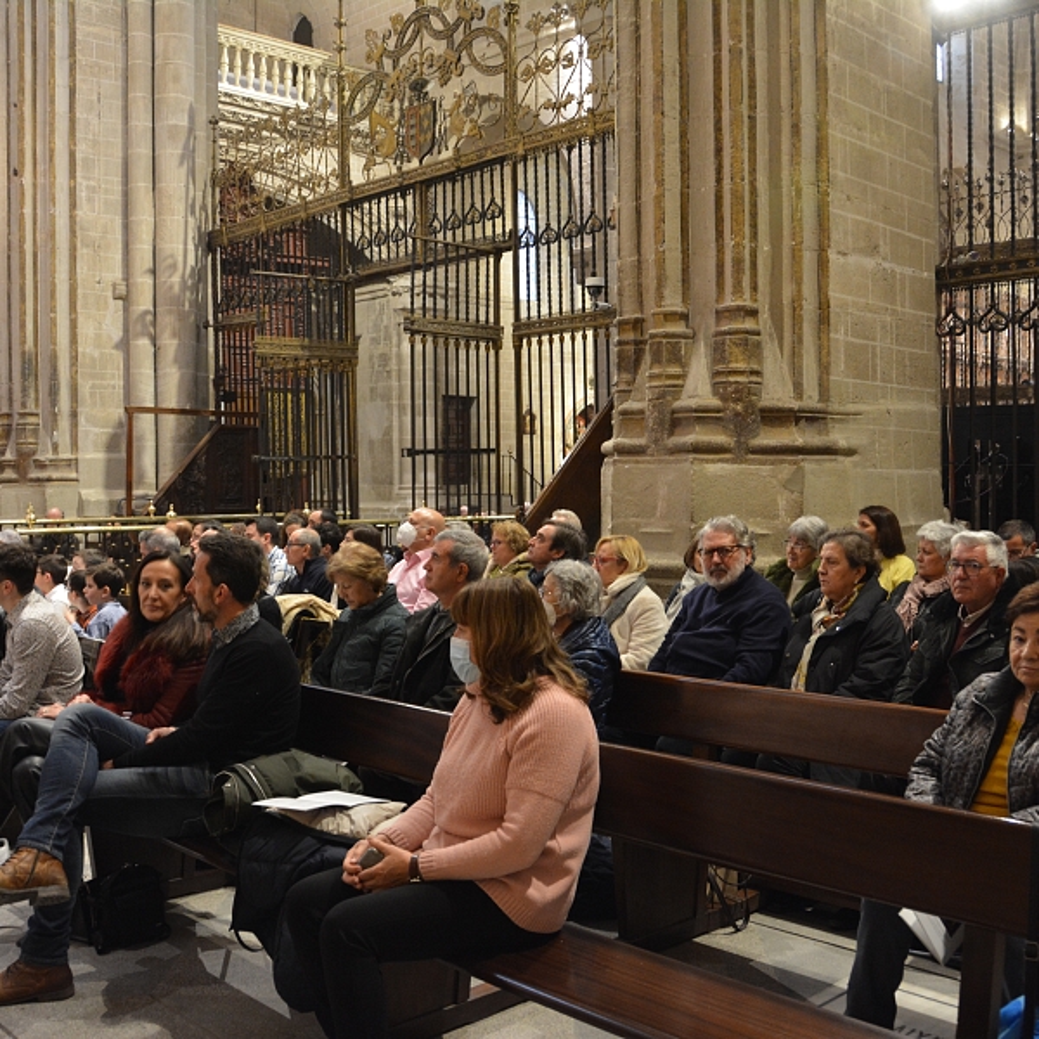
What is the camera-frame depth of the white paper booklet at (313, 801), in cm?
362.7
